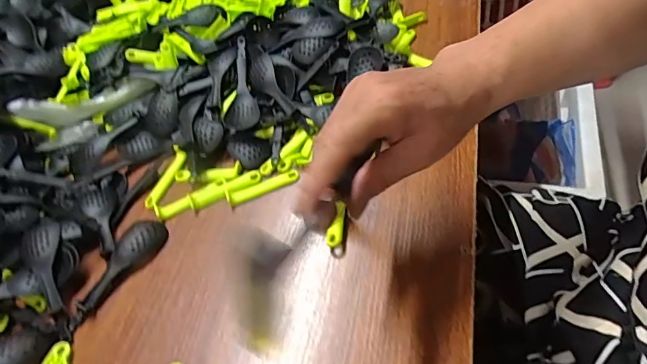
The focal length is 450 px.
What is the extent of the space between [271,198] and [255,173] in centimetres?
3.5

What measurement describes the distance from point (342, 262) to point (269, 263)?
0.222ft

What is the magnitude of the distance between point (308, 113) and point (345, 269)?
0.598 ft

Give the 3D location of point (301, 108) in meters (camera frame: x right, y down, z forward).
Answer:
(-0.023, -0.080, 0.491)

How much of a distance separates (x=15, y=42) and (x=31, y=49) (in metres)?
0.037

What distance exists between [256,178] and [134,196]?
5.33 inches

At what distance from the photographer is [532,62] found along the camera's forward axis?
12.63 inches

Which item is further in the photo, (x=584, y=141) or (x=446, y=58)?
(x=584, y=141)

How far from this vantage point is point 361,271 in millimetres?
389

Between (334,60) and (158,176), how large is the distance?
239 mm

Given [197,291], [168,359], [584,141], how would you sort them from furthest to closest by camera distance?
[584,141] → [197,291] → [168,359]

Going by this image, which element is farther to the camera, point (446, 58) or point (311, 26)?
point (311, 26)

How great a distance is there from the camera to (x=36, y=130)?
0.552 metres

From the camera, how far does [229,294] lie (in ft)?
1.306

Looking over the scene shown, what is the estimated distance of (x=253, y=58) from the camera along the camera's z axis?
531mm

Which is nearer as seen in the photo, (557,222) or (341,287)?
(341,287)

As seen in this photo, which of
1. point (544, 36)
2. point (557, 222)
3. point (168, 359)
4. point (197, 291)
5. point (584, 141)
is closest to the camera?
point (544, 36)

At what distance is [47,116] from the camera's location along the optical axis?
0.547m

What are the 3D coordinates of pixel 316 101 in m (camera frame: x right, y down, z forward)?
(-0.009, -0.094, 0.530)

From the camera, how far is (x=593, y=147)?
627 mm

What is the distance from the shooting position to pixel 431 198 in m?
0.419

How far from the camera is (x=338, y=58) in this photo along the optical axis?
0.528 meters

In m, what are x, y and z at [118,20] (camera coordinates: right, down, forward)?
(-0.270, -0.213, 0.598)
